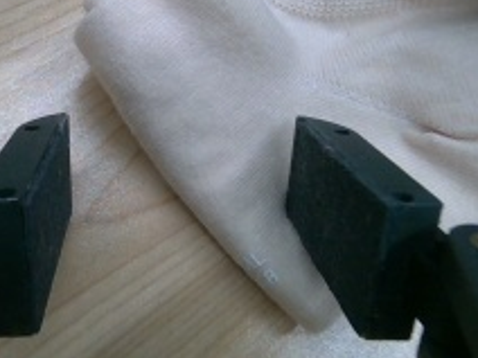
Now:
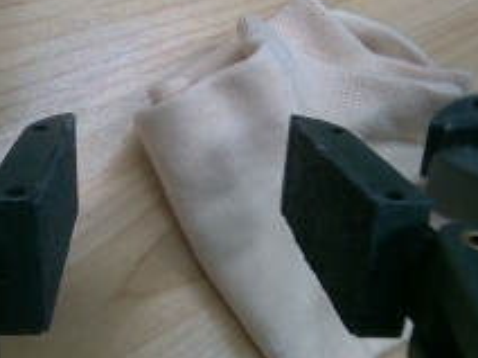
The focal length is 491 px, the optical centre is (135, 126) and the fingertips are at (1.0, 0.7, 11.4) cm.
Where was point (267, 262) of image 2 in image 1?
[239, 171]
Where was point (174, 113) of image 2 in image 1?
[104, 20]
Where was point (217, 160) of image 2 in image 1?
[163, 65]
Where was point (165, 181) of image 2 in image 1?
[114, 98]
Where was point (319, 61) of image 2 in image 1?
out of view
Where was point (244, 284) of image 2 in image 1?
[215, 200]
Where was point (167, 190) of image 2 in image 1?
[119, 108]
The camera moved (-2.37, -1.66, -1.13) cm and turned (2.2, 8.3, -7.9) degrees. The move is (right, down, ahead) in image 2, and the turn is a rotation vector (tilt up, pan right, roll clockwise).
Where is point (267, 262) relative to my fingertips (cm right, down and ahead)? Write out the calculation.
Same point in image 1: (239, 171)
Lens distortion: small
With the camera's turn undone = (239, 171) rotated by (-2.2, -8.3, 7.9) degrees = (159, 198)
Disparity in x = 159 - 267 = -108 px
Pixels from centre = 159 - 135 = 24 px
Depth = (focal length · move right - pixels from centre · move ahead) / disparity = (491 · (-2.37) - 24 · (-1.13)) / (-108) = (-1163.67 - (-27.12)) / (-108) = -1136.55 / (-108) = 10.5 cm
Right of the camera = (x - centre x) · depth / focal length = (267 - 135) · 10.5 / 491 = 2.8 cm
Down from the camera = (y - centre y) · depth / focal length = (262 - 126) · 10.5 / 491 = 2.9 cm
Offset = (right, down, depth) - fingertips = (2.8, 2.9, 10.5) - (1.0, 0.7, 11.4) = (1.8, 2.2, -0.9) cm
Between the fingers? no
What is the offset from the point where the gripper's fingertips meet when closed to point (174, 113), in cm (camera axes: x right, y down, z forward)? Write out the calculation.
Same point in image 1: (104, 20)
Lens distortion: small
With the camera's turn undone = (104, 20) rotated by (-2.2, -8.3, 7.9) degrees = (46, 30)
Disparity in x = 46 - 174 = -128 px
Pixels from centre = 46 - 135 = -89 px
Depth = (focal length · move right - pixels from centre · move ahead) / disparity = (491 · (-2.37) - (-89) · (-1.13)) / (-128) = (-1163.67 - 100.57) / (-128) = -1264.24 / (-128) = 9.9 cm
Right of the camera = (x - centre x) · depth / focal length = (174 - 135) · 9.9 / 491 = 0.8 cm
Down from the camera = (y - centre y) · depth / focal length = (113 - 126) · 9.9 / 491 = -0.3 cm
Offset = (right, down, depth) - fingertips = (0.8, -0.3, 9.9) - (1.0, 0.7, 11.4) = (-0.2, -1.0, -1.5) cm
Between the fingers? maybe
